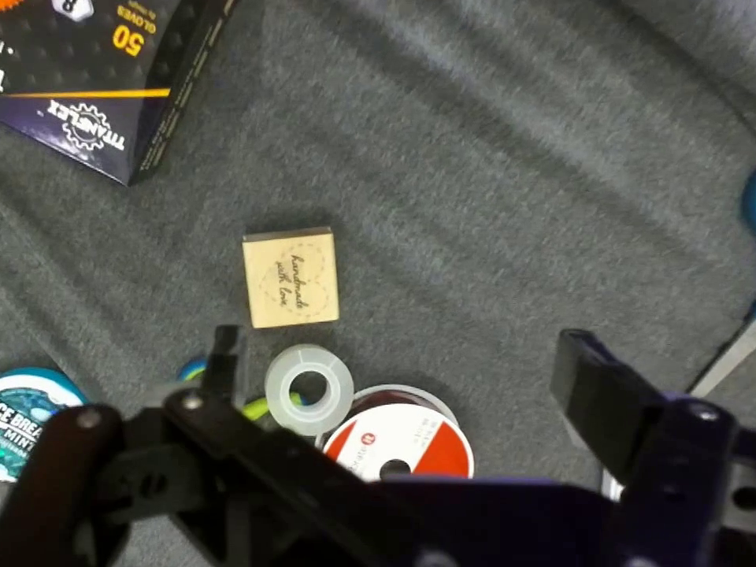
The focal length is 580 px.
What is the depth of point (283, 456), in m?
0.09
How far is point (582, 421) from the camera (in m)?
0.15
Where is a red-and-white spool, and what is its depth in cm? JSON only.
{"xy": [446, 450], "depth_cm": 35.7}
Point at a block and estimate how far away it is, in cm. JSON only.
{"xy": [292, 279], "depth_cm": 31.8}
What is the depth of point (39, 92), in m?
0.26
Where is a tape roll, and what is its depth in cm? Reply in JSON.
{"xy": [278, 386], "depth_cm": 34.0}
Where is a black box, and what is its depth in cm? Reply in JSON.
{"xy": [86, 71], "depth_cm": 25.2}
